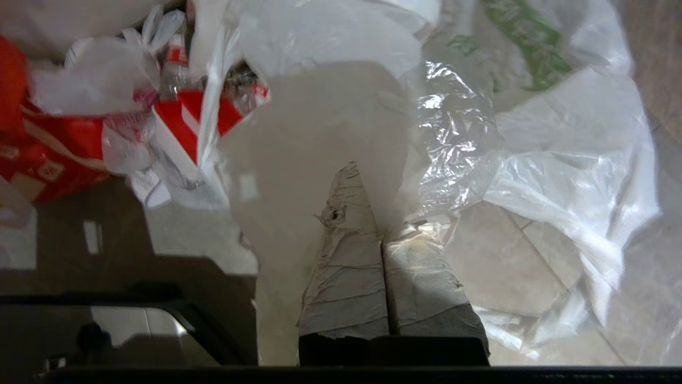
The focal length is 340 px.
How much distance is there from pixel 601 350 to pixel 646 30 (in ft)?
2.246

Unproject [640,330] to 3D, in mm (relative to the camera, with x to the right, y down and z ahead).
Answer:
(537, 249, 614)

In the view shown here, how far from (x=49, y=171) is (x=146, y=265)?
23.2 cm

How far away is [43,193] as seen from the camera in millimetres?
596

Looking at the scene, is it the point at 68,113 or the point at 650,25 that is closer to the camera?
the point at 68,113

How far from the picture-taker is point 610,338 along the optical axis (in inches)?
24.24

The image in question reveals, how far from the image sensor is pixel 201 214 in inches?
27.07

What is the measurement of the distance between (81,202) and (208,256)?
0.291 metres

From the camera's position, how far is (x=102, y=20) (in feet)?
2.155

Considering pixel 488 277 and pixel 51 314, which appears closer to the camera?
pixel 51 314

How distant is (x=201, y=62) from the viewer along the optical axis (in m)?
0.597

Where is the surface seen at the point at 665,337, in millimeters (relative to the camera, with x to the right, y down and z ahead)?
(575, 257, 609)

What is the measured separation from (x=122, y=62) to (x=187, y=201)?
0.268 metres

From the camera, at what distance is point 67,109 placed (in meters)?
0.521

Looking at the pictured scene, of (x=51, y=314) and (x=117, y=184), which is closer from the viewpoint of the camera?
(x=51, y=314)

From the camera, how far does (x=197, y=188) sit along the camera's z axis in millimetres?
631

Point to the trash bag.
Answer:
[560, 160]

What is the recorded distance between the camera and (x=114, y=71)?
1.874 feet
